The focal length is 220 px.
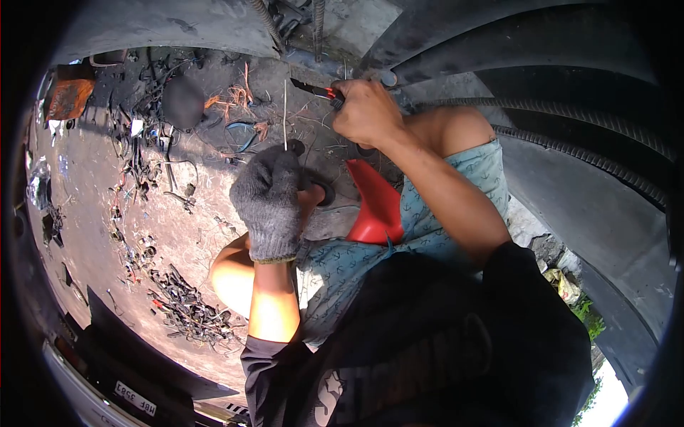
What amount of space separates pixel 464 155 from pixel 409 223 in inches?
6.14

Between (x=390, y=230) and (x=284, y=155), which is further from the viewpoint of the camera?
(x=390, y=230)

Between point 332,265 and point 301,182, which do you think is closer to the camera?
point 301,182

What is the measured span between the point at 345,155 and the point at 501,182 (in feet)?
1.78

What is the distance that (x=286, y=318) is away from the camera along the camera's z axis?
0.27 metres

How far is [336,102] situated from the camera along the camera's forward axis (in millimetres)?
239

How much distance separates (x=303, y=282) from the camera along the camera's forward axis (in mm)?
342

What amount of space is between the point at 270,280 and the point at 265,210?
10.0 centimetres

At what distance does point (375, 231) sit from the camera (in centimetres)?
39.4

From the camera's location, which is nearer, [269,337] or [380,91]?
[380,91]

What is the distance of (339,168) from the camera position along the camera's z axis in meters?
0.74

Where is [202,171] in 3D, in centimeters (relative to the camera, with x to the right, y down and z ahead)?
(-53.4, -16.1, 66.2)

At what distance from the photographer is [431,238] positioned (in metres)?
0.34

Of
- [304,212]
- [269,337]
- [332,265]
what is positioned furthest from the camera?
[304,212]

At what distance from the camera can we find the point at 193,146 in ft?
2.05

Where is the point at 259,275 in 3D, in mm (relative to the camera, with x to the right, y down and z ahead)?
(-113, 76, 255)

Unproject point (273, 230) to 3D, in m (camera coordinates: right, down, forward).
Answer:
(-0.079, 0.015, 0.225)

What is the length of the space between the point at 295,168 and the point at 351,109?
0.09 metres

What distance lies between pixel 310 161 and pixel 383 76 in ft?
1.59

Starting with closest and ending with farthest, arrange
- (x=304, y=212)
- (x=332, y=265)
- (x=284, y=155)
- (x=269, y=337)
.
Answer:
(x=284, y=155), (x=269, y=337), (x=332, y=265), (x=304, y=212)

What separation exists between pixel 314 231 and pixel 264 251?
0.60 metres

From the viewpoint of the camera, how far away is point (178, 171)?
2.101 feet

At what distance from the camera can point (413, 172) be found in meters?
0.25
